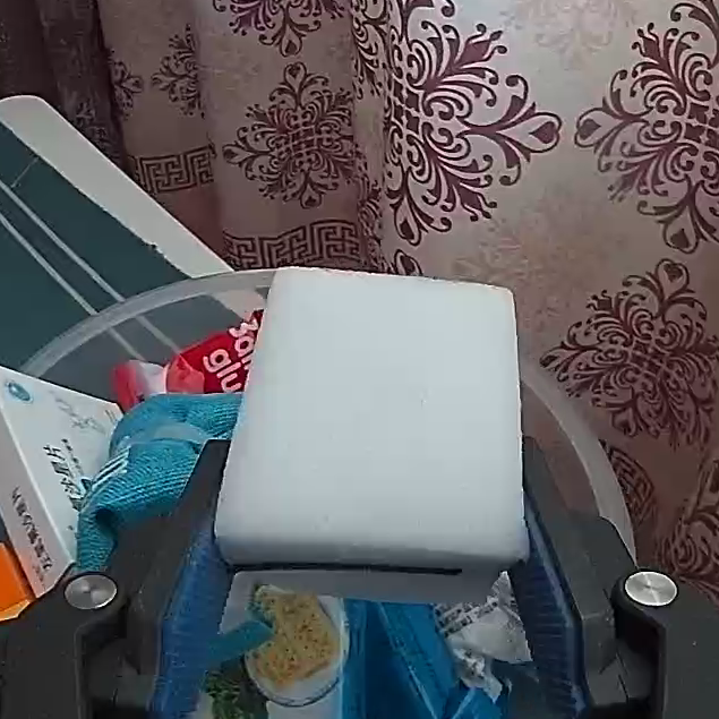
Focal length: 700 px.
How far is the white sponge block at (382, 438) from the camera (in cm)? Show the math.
Physical size: about 4.4 cm
Edge pixels: (236, 425), (522, 451)
Size in the image = sqrt((522 - 236)^2 + (451 - 425)^2) = 287 px
Distance = focal length * physical size / size in the image = 700 * 4.4 / 287 = 10.7 cm
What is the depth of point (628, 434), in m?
0.447
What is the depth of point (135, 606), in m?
0.075
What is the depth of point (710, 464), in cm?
27.0
